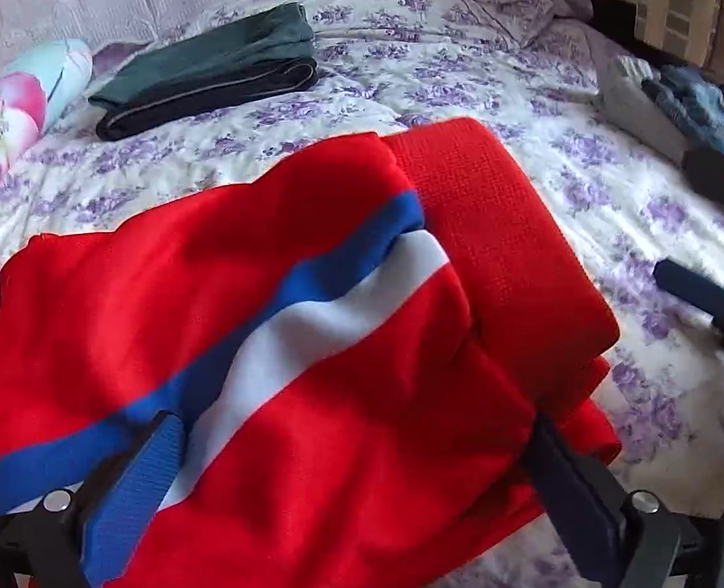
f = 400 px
1. What is the depth value of the bed seen at x=486, y=69 in millimetres? Roughly is fine.
It's roughly 452 mm from the lens.
2. Is the spot at pixel x=691, y=393 at a shallower depth than the spot at pixel x=615, y=132? (Y/N)
Y.
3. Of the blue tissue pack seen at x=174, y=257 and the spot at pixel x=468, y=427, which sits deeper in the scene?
There isn't a blue tissue pack in this view.
